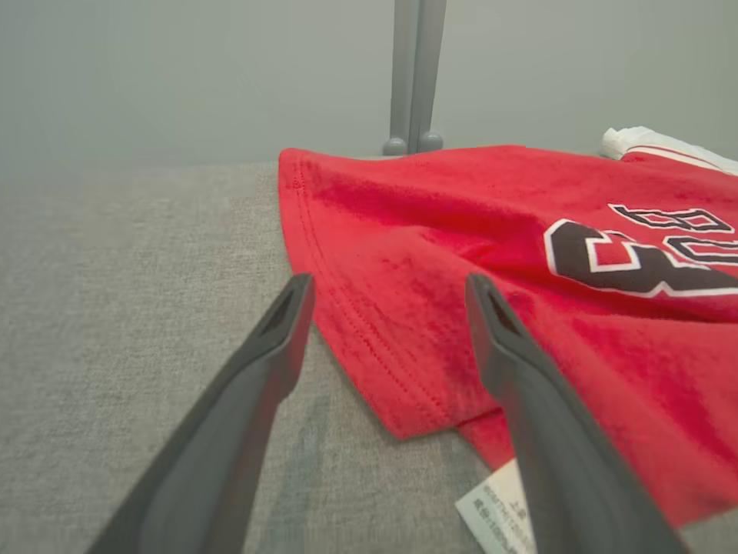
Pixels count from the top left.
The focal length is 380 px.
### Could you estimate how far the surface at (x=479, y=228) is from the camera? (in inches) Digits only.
7.9

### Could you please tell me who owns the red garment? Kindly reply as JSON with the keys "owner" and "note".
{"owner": null, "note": "The photo can't show who owns it."}

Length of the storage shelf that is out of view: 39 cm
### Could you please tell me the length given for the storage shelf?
The storage shelf is given as 39 cm long.

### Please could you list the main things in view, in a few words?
Red garment, white tag, grey fabric surface, gripper fingers, grey posts

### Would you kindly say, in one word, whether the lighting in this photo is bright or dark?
Bright

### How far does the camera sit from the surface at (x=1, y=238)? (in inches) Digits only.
8.4

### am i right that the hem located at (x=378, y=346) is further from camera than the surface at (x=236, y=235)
No.

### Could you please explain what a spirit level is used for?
A spirit level is used to check whether a surface is perfectly horizontal or vertical.

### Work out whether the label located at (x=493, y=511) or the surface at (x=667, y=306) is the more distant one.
surface at (x=667, y=306)

